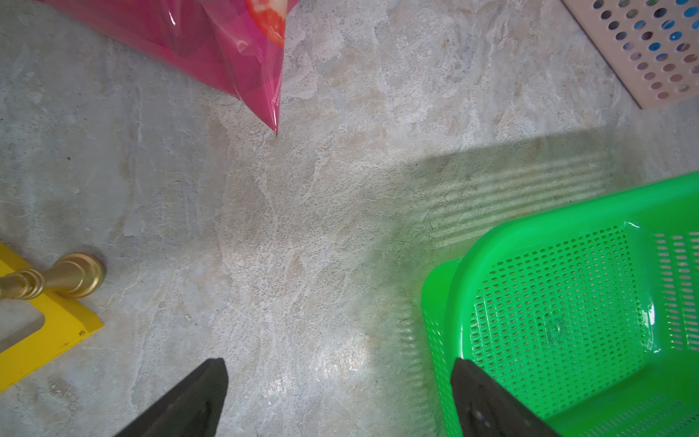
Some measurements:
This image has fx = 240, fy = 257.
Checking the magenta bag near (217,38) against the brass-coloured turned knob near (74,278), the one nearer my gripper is the magenta bag.
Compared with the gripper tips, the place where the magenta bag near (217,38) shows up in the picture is higher.
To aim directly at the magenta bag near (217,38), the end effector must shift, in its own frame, up.
